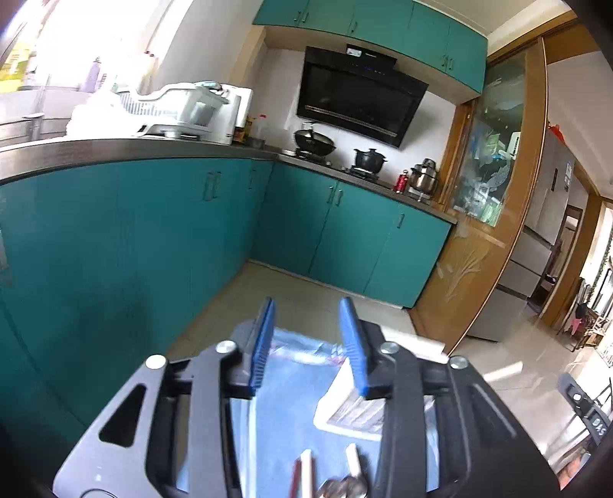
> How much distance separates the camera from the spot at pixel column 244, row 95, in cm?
81.1
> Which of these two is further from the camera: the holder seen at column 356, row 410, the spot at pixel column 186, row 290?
spot at pixel column 186, row 290
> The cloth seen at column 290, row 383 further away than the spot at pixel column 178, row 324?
No
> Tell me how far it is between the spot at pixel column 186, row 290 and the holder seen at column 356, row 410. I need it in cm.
76.4
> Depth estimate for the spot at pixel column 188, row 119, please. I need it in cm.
59.6
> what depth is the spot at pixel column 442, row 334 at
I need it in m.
1.173
